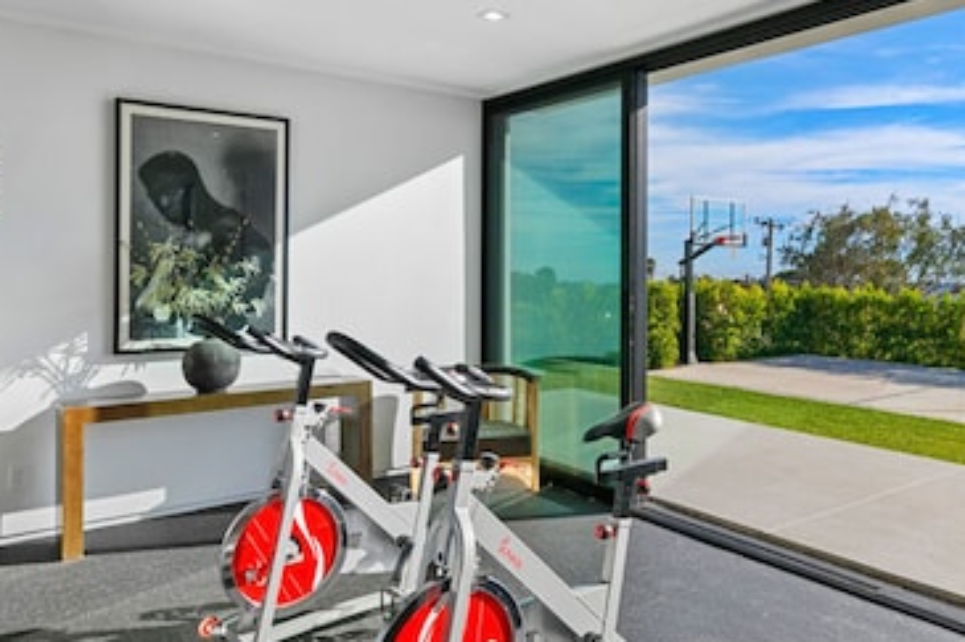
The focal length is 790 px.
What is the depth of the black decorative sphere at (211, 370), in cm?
412.9
